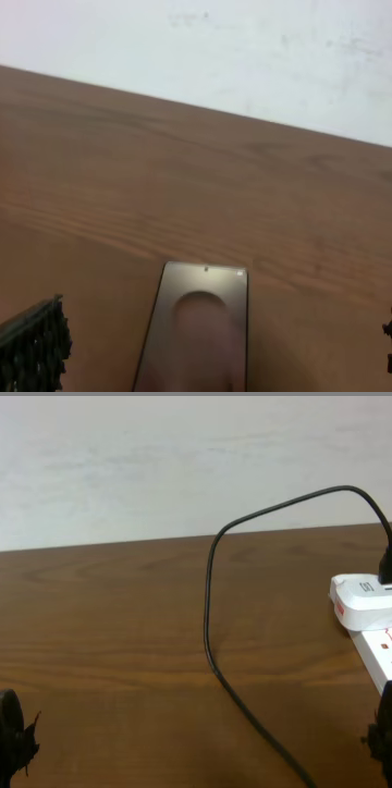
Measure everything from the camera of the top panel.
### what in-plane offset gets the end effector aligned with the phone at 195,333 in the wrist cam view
0.033m left; 0.147m down

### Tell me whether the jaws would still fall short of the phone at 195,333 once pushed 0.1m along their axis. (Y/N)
Y

